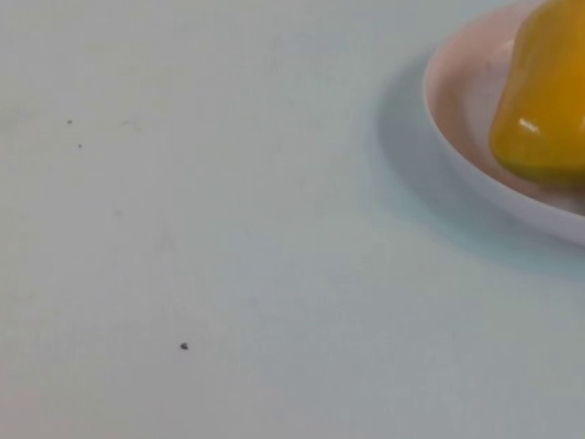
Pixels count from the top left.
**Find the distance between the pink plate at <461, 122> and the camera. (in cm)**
37.0 cm.

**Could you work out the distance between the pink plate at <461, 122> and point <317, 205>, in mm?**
80 mm.

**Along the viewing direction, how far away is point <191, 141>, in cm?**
38.0 cm.

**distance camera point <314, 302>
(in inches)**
11.8 in.

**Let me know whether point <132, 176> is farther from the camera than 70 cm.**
No.

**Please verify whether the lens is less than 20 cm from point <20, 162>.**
No.

